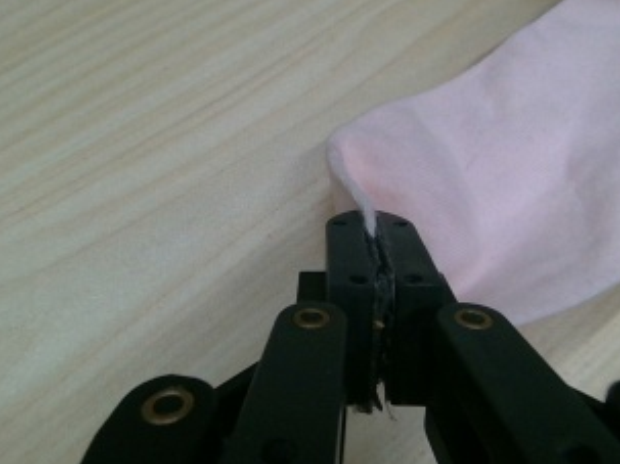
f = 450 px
**Question:** What's the depth to the spot at pixel (13,373)?
**Answer:** About 11.9 centimeters

**Question:** How far does the camera sit from the spot at pixel (576,219)?
**Answer:** About 11.2 centimeters

**Question:** The spot at pixel (473,199) closer than 19 centimeters to the lens? Reply YES or NO.
**Answer:** YES

**Question:** Are the camera and the spot at pixel (62,240) separated by more than 6 centimeters? Reply YES or NO.
**Answer:** YES

**Question:** Find the depth of the spot at pixel (43,225).
**Answer:** About 13.2 centimeters

**Question:** Distance of the spot at pixel (416,430) from the lens?
**Answer:** About 11.5 centimeters

**Question:** Give me the depth of the spot at pixel (62,262).
**Answer:** About 12.9 centimeters

